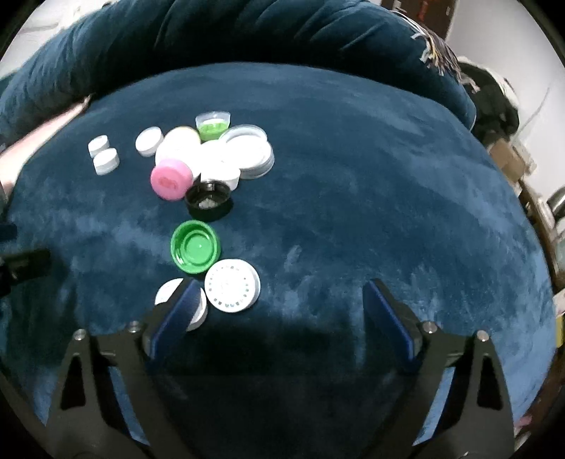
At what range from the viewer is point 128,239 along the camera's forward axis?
0.437 feet

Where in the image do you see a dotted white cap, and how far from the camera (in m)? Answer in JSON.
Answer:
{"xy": [231, 290], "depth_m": 0.111}

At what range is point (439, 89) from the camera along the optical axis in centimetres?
39.2

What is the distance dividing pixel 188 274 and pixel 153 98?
361mm

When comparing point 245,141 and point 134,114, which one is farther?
point 134,114

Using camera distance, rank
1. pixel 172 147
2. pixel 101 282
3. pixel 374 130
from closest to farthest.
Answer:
pixel 101 282, pixel 172 147, pixel 374 130

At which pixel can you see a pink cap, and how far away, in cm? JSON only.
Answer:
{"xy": [171, 178], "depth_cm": 13.0}

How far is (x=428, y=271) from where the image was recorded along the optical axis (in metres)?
0.13

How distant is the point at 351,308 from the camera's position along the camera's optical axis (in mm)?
114

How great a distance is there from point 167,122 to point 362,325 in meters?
0.30

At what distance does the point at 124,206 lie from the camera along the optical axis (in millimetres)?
146

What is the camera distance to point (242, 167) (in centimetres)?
16.8

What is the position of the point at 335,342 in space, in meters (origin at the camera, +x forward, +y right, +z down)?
(0.105, 0.032, 0.065)

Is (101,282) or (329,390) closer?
(329,390)

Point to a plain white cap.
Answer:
[169,294]

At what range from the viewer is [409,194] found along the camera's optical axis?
177 millimetres

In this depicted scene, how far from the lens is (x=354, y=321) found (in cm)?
11.1

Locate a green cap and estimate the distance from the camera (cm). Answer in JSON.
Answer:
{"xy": [195, 251], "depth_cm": 12.5}

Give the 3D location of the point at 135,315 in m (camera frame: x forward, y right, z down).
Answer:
(0.106, -0.090, 0.057)

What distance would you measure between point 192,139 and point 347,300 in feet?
0.59

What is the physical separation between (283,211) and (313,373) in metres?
0.11

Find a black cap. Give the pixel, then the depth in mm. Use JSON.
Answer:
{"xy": [208, 200], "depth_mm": 135}
